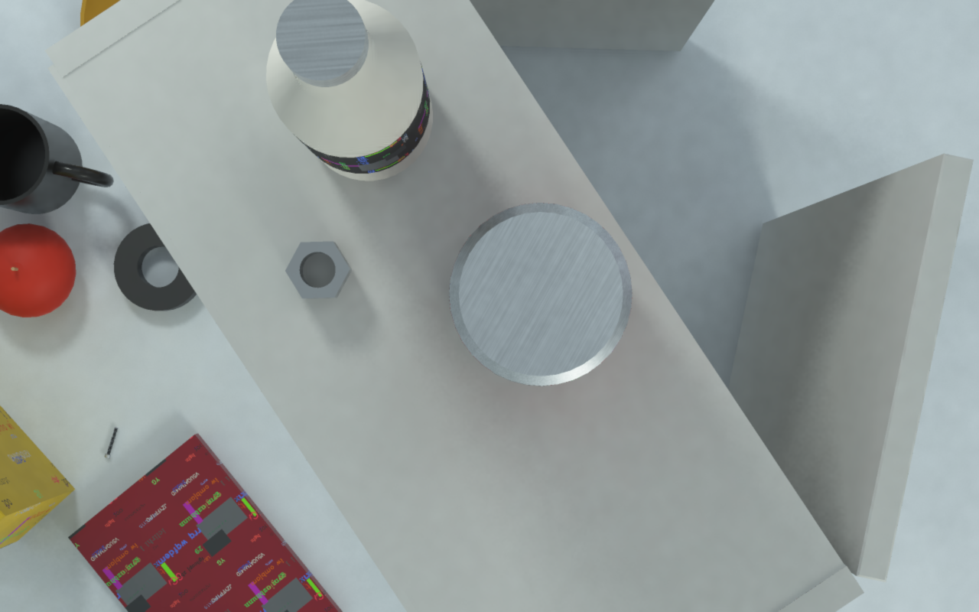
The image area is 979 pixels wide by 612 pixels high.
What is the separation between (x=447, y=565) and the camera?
32.88 inches

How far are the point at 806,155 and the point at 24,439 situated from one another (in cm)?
64.2

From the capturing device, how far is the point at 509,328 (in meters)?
0.73

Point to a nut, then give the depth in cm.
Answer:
[301, 258], 82.3 cm

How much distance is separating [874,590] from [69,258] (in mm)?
668

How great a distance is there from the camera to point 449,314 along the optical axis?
2.745 feet

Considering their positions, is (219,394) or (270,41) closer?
(270,41)

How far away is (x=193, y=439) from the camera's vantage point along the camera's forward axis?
4.553 ft

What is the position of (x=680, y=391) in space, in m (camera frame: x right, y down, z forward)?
(0.088, 0.039, 0.836)

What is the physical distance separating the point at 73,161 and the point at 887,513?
76.5 centimetres

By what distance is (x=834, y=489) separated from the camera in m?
0.92

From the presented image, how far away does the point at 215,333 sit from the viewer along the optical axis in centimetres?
140.5

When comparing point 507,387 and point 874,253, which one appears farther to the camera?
point 874,253

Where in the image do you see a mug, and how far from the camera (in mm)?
(30,164), 1403 mm

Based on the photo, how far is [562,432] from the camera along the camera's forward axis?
2.742ft

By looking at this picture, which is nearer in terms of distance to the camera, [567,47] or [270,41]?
[270,41]

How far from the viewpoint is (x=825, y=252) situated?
109.6 centimetres

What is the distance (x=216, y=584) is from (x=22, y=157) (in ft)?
1.19

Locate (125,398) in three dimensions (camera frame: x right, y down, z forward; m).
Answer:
(-0.282, 0.072, 1.405)
